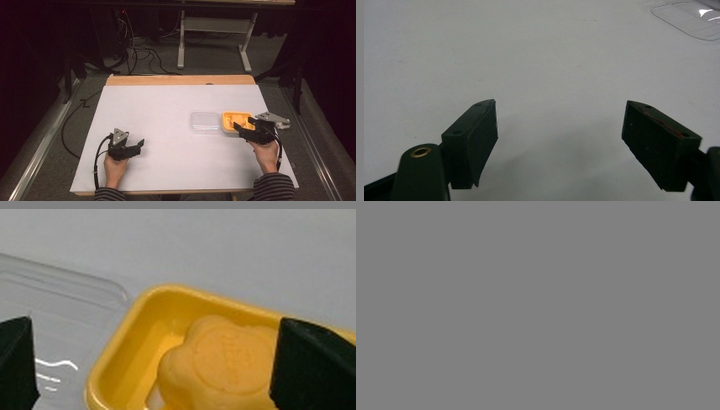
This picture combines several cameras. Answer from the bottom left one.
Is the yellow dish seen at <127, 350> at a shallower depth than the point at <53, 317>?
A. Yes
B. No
A
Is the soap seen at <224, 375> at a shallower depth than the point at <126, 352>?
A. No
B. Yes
B
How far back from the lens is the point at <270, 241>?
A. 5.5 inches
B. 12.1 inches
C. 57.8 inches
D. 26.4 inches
B
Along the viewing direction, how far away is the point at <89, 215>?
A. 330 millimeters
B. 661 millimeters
A
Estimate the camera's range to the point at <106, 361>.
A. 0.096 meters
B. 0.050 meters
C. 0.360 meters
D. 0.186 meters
D
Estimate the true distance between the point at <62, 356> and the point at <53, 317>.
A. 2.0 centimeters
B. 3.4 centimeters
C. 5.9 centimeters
B
